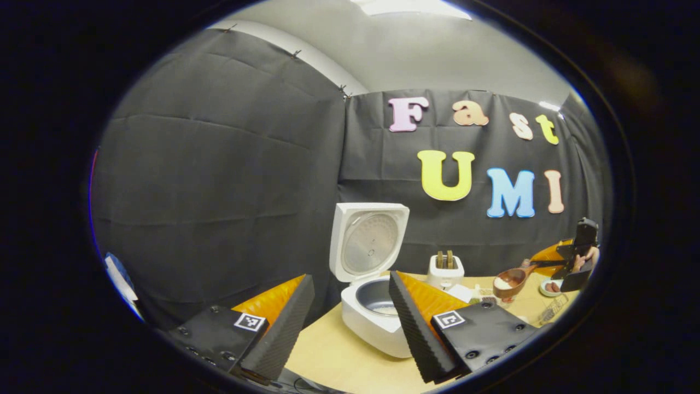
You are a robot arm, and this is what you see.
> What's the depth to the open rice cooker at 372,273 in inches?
19.9
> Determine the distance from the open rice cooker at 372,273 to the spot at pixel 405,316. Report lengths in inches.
18.0
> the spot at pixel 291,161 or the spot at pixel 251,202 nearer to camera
spot at pixel 251,202
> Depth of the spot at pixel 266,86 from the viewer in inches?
25.7
